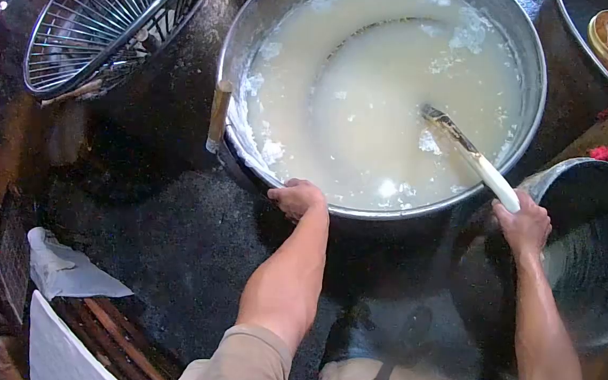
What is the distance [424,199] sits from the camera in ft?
2.276

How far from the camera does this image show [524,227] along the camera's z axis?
43.9 centimetres

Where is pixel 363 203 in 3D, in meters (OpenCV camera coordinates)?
(0.134, 0.030, 0.735)

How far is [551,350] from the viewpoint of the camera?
0.288m

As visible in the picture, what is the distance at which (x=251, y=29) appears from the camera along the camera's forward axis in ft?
2.728

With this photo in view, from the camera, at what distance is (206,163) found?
56.97 inches

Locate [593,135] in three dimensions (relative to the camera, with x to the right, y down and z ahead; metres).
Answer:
(0.782, -0.124, 0.632)

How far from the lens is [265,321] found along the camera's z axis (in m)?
0.305

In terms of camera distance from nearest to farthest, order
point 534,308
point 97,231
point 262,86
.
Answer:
1. point 534,308
2. point 262,86
3. point 97,231

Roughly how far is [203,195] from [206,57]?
0.680m

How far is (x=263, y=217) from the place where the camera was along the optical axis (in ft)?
5.007

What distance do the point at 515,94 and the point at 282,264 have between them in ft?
2.323

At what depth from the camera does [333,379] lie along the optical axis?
57.6cm

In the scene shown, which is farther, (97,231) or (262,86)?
(97,231)

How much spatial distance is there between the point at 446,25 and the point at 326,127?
1.485 feet

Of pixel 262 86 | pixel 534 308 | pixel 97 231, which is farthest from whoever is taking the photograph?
pixel 97 231

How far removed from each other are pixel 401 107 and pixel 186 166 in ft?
3.322

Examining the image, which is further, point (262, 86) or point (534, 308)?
point (262, 86)

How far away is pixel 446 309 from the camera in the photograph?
1.144 meters

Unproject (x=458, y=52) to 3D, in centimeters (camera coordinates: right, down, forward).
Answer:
(40.3, -36.3, 75.1)

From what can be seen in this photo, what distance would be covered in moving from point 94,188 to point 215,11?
0.895 meters

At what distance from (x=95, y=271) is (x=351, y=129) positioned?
4.157 feet

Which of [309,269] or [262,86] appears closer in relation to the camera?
[309,269]
